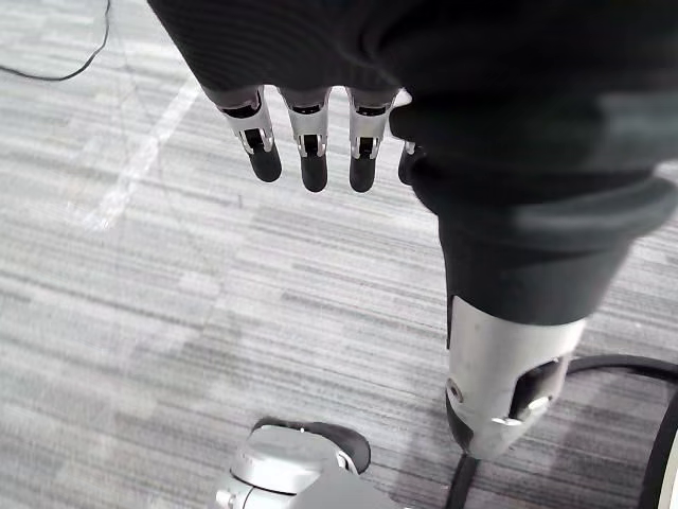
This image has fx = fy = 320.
line length the surface at column 197, row 270 to the surface at column 356, row 363:
35.3cm
line length the surface at column 638, row 339 to the surface at column 373, row 457:
52.9cm
line length the surface at column 282, row 277 to the surface at column 345, row 361:
19.9cm
the surface at column 638, row 339 range from camera:
59.0cm
the surface at column 100, row 443 depth:
49.8cm
z offset the surface at column 197, row 270 from the surface at column 373, row 457:
12.6cm
viewer distance to the surface at column 356, row 363:
55.7cm
the surface at column 282, row 277 depth estimate:
61.9cm
